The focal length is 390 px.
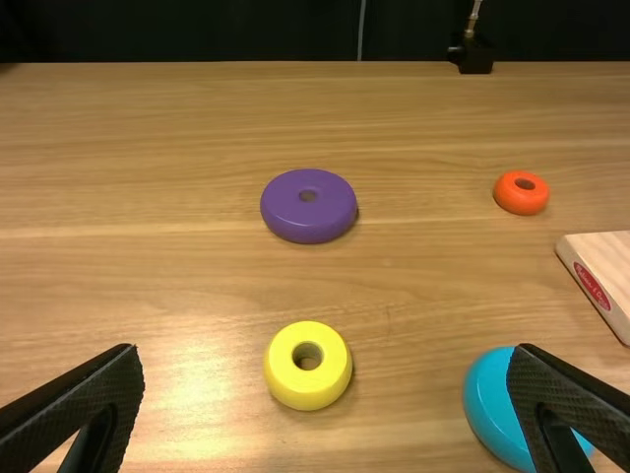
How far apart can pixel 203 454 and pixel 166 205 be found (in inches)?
7.97

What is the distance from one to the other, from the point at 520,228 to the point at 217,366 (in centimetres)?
25.4

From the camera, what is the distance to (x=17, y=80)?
494mm

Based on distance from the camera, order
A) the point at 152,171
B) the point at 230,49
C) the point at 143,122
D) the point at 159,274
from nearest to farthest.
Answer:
the point at 159,274, the point at 152,171, the point at 143,122, the point at 230,49

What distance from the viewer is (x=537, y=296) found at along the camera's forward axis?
0.263 m

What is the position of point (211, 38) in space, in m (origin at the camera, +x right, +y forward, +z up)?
(-0.160, 0.571, 0.292)

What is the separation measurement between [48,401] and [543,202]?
34.6 cm

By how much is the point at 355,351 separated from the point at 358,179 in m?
0.174

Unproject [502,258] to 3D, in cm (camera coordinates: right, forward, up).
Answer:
(13.8, 28.8, -1.8)

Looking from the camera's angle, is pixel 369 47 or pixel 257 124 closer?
pixel 257 124

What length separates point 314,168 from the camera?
33.1cm

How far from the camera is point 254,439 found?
19.3cm

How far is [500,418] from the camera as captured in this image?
18.5 centimetres

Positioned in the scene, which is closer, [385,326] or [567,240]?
[385,326]

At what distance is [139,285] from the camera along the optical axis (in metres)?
0.262

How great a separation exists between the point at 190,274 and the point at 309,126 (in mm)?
227

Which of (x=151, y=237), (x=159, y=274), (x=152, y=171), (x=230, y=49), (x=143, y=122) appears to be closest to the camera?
(x=159, y=274)

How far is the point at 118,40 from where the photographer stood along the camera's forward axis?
22.32 inches

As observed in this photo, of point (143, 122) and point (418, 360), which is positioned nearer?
point (418, 360)

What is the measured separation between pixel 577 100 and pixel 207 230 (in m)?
0.493

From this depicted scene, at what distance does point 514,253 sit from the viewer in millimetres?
292

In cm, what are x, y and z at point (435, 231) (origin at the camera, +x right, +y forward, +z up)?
(9.4, 30.9, 0.3)

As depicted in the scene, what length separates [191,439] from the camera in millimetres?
193
